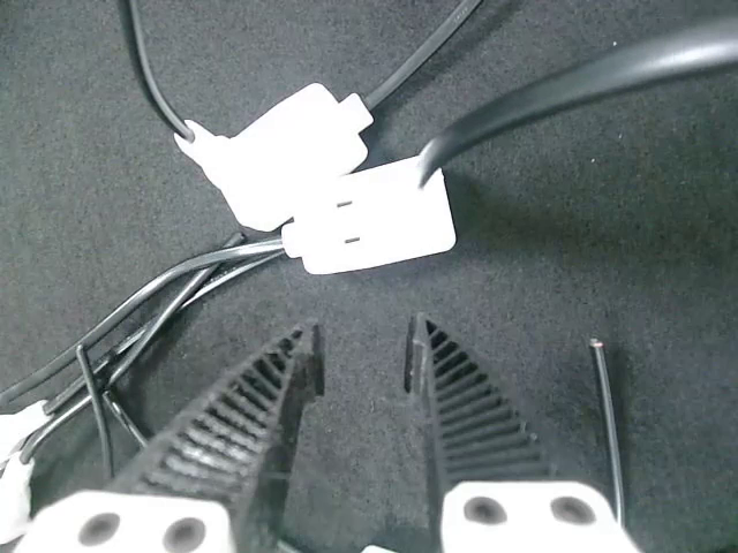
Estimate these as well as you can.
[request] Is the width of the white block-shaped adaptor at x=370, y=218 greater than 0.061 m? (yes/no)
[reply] no
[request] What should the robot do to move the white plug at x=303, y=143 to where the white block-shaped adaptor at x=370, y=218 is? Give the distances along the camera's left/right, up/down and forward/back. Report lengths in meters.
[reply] 0.022 m right; 0.026 m down; 0.013 m back
